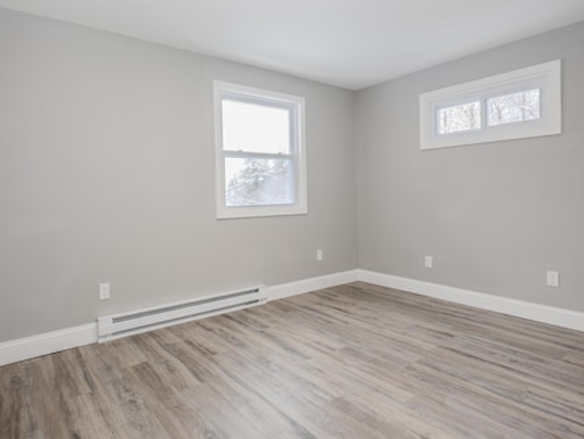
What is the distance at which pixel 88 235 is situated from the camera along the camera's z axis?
2.60m

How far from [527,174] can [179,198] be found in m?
3.06

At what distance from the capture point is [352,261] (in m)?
4.70

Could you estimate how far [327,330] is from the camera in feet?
9.98

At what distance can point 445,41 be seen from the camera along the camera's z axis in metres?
3.22

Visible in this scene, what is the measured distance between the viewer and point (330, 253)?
4428 mm

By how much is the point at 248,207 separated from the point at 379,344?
1.74m

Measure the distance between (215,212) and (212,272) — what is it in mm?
567

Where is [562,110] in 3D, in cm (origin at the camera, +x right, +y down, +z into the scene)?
(217, -90, 308)

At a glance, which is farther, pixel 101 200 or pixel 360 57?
pixel 360 57

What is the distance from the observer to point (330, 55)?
3.38 metres

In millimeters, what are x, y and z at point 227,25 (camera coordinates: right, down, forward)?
(-522, -1533, 2673)

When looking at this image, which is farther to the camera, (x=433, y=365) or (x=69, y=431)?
(x=433, y=365)

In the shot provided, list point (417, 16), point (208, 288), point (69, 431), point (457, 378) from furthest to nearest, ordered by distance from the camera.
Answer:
point (208, 288)
point (417, 16)
point (457, 378)
point (69, 431)

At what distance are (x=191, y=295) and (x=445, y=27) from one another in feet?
10.3

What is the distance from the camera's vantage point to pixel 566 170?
310 centimetres

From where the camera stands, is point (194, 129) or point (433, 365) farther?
point (194, 129)

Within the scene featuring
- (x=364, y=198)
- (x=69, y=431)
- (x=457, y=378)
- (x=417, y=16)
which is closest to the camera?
(x=69, y=431)

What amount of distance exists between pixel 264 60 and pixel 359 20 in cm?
106

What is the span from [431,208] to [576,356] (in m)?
1.73

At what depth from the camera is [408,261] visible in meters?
4.22

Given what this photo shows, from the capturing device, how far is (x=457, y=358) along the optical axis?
101 inches

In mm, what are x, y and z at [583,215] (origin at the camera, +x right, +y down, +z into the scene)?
(2268, -47, 3057)
